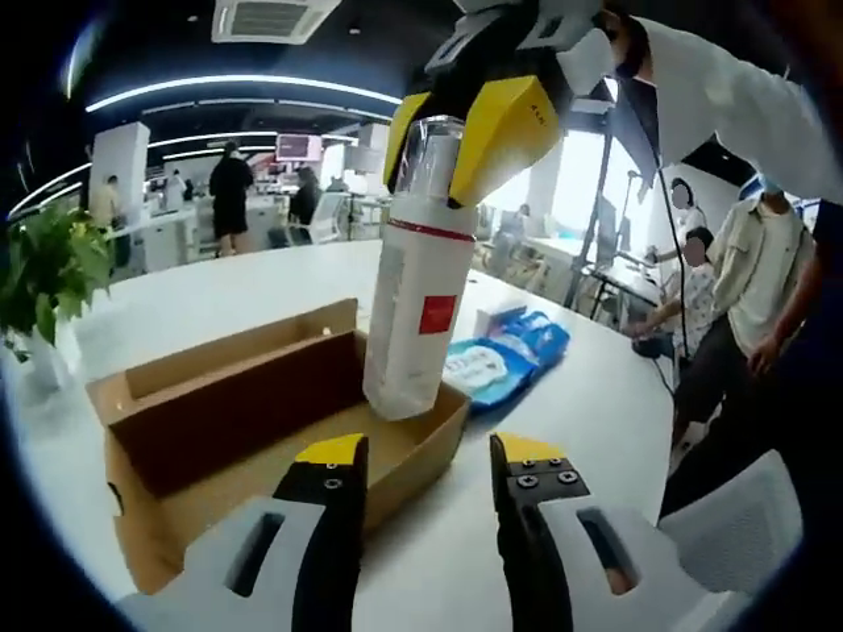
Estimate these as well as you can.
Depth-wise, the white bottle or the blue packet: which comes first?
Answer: the white bottle
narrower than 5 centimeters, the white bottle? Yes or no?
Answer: yes
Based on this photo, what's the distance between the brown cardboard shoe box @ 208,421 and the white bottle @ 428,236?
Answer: 24.8 centimeters
